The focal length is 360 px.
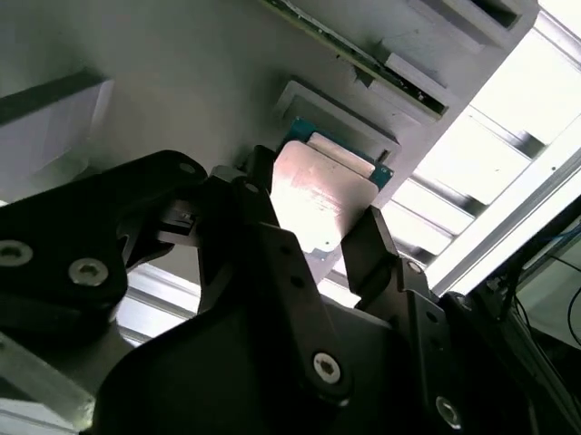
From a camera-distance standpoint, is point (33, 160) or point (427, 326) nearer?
point (427, 326)

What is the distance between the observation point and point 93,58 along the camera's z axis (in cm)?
15.3

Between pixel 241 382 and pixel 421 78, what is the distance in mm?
121

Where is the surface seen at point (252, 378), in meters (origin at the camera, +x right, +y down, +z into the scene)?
(-0.007, 0.030, 0.065)

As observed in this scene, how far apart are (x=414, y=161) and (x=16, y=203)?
6.15 inches

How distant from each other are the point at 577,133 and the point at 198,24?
0.182 m

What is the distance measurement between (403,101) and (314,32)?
4.2 centimetres

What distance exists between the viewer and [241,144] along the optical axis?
0.172 meters

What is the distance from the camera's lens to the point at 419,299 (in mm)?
102

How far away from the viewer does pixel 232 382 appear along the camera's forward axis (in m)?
0.063

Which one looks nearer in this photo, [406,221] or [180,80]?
[180,80]

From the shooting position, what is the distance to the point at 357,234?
0.152m

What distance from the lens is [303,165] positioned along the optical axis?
0.460ft

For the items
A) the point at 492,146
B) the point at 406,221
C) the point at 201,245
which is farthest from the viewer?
the point at 406,221

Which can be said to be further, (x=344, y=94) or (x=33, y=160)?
(x=344, y=94)

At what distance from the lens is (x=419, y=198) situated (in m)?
0.192

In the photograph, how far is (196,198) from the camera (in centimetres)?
10.7

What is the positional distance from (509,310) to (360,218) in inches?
42.31

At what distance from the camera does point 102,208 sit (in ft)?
0.267

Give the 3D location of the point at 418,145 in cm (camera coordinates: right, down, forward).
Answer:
(6.1, -3.3, 17.0)

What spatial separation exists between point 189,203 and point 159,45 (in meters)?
0.085

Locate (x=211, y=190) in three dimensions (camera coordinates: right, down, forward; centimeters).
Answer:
(-2.4, -0.7, 11.2)

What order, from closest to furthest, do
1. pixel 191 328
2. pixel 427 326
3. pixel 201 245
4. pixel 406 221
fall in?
pixel 191 328 < pixel 427 326 < pixel 201 245 < pixel 406 221
